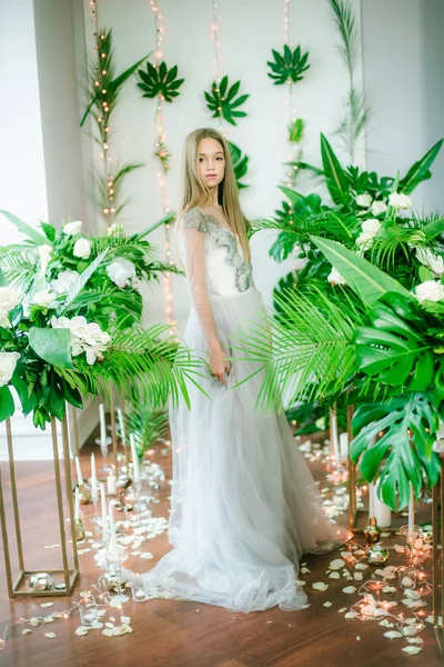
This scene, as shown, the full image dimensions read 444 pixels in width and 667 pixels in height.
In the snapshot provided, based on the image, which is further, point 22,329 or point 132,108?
point 132,108

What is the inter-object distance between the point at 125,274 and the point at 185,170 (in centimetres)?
86

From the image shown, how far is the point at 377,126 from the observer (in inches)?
203

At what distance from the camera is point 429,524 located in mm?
3660

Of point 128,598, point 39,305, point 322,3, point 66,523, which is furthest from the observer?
point 322,3

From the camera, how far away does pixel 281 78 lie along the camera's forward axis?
5172mm

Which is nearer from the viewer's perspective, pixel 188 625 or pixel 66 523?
pixel 188 625

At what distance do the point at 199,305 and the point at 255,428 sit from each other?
0.52 m

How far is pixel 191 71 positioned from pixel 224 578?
10.9 feet

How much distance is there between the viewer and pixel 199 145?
3271 mm

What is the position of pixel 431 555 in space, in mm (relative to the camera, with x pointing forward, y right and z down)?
(3324, 813, 861)

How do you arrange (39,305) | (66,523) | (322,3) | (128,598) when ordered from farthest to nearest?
(322,3) > (66,523) > (128,598) > (39,305)

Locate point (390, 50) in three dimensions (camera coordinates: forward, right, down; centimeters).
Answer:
(507, 100, -168)

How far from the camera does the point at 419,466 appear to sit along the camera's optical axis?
2236mm

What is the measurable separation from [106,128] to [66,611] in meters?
3.27

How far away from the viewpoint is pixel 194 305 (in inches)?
128

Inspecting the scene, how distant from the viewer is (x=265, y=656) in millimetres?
2693

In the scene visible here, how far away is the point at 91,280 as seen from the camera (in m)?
3.83

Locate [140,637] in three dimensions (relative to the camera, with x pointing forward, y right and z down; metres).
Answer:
(2.86, -0.27, 1.01)

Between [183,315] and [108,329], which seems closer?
[108,329]

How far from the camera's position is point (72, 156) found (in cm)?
517

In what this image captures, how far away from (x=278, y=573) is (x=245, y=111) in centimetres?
310

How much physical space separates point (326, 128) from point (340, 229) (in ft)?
6.08
